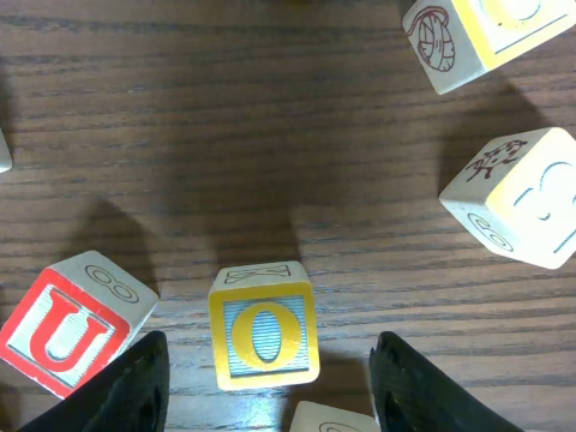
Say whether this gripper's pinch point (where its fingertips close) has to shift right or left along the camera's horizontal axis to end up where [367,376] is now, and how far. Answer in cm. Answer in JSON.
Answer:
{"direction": "right", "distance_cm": 3.5}

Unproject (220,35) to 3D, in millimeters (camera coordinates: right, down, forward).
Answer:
(-23, -61, 131)

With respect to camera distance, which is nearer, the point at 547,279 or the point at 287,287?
the point at 287,287

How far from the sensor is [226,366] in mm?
108

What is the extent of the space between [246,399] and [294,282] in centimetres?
6.0

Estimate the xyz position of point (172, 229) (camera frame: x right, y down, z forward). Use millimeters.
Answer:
(-41, 5, 134)

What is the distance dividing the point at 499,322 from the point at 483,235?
0.120ft

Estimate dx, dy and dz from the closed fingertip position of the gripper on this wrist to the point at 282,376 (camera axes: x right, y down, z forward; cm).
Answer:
(0.4, 1.2, 1.5)

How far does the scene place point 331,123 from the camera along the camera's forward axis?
0.445 feet

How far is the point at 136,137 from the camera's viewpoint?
0.431 ft

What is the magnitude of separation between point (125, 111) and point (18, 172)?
0.141ft

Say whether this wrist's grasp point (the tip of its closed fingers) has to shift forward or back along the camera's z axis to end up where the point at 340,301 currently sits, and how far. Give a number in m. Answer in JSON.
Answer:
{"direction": "forward", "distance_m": 0.045}

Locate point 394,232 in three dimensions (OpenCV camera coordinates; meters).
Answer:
(0.037, 0.006, 0.140)

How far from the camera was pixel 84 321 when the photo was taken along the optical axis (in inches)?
4.13

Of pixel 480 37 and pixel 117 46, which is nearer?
pixel 480 37

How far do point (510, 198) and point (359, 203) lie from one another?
0.151ft

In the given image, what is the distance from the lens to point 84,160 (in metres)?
0.131

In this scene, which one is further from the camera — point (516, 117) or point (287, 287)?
point (516, 117)

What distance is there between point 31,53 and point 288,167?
95 mm

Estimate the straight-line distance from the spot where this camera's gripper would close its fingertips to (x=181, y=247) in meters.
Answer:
0.056

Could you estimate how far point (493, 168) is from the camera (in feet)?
0.391

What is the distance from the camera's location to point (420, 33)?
0.417ft

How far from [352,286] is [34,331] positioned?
0.329ft

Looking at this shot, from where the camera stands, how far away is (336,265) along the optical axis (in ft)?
0.457

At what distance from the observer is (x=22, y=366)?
0.105 metres
